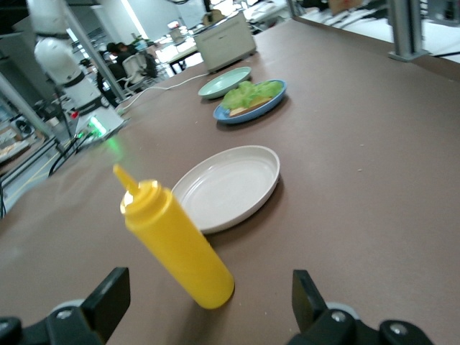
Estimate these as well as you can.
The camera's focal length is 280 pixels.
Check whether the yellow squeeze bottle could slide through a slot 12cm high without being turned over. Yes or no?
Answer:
no
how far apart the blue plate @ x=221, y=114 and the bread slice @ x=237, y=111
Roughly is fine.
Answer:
5cm
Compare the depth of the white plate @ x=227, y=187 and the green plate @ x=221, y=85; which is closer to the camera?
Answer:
the white plate
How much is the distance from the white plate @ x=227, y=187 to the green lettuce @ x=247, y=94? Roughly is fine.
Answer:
33cm
